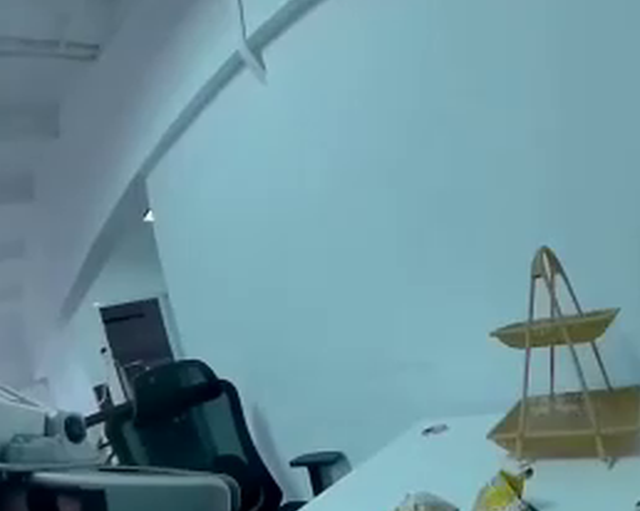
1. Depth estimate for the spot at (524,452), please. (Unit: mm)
~468 millimetres
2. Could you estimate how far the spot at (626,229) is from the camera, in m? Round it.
~0.63 metres
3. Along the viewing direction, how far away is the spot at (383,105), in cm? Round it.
~107 centimetres
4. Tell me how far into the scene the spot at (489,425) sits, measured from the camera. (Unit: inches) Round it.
~27 inches
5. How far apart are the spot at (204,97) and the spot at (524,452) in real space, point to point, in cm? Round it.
~172 centimetres
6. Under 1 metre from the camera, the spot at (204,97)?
nope
